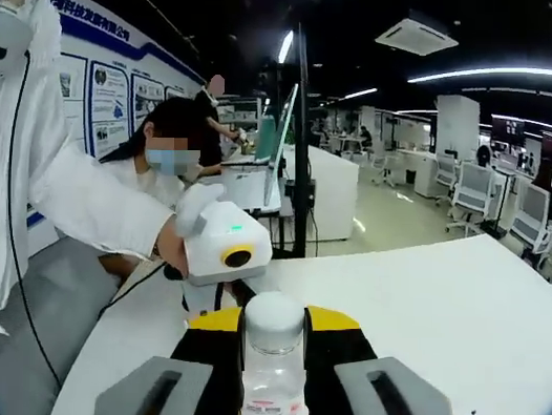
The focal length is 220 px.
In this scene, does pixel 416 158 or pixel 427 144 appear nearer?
pixel 416 158

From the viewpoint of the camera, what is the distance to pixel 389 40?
6.864 feet

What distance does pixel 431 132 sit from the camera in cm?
443.4

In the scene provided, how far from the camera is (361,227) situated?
2.406 m

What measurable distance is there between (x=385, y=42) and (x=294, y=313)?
3558 mm

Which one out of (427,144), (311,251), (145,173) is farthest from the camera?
(427,144)

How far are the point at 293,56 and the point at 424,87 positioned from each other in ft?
19.634

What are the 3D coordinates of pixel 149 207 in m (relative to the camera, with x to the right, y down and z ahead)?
(-0.164, 0.000, 0.255)

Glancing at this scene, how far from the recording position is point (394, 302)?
36.7 cm

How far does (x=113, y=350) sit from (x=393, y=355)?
17.83 inches

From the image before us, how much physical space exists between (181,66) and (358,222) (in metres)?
4.179

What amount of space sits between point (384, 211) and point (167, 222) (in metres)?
3.095

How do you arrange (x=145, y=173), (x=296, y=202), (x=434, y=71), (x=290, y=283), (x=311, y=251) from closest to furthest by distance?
(x=290, y=283)
(x=296, y=202)
(x=145, y=173)
(x=311, y=251)
(x=434, y=71)

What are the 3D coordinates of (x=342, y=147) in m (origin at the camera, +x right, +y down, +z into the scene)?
(1.598, -1.430, 5.008)

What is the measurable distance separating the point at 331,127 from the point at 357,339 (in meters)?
5.613

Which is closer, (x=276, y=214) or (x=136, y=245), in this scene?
(x=136, y=245)

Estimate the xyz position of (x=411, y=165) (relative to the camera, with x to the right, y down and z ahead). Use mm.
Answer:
(2834, -874, 3938)

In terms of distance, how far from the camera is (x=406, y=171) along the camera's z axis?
4.170 m

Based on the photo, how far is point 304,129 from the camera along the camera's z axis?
0.540 metres

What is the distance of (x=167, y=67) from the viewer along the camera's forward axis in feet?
9.354

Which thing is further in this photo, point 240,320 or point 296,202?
point 296,202

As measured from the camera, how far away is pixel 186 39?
2.863 meters

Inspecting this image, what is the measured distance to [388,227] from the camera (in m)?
2.383
